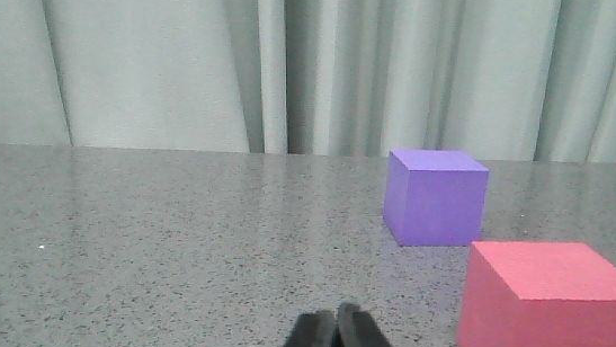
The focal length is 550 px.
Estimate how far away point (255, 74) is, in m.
0.644
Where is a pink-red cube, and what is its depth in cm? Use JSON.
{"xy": [553, 330], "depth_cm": 22.8}
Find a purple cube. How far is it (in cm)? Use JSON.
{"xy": [436, 186], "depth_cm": 39.8}
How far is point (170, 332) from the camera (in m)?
0.288
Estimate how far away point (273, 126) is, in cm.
64.7
